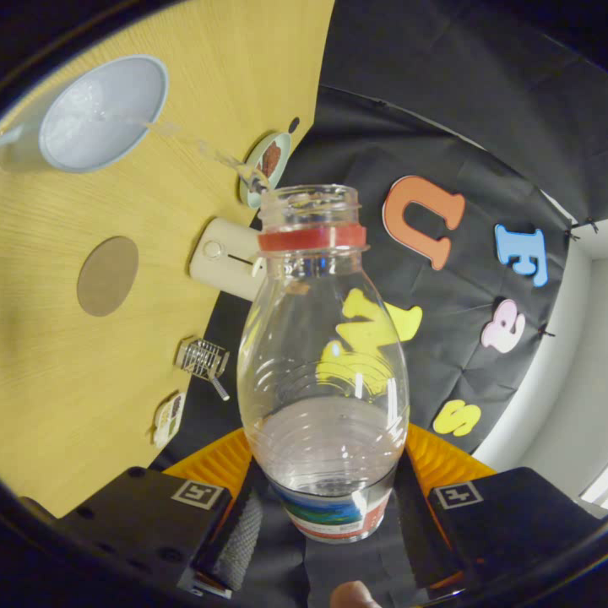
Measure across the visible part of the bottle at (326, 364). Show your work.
True size: about 5.7 cm
Edges: (237, 369), (403, 360)
Size in the image = sqrt((403 - 237)^2 + (369 - 360)^2) = 166 px
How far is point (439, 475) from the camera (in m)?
0.080
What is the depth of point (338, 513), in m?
0.089
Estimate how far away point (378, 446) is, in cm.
8.7
